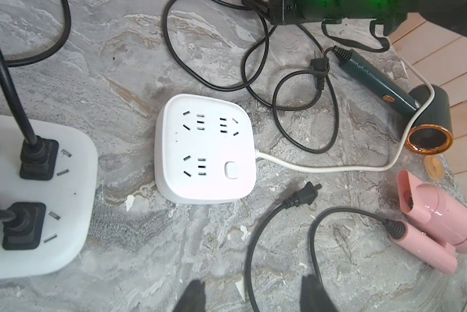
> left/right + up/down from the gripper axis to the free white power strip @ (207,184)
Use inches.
1.6 in to the left, 2.7 in down.
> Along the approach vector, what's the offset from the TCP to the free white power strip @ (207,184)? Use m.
0.144 m.
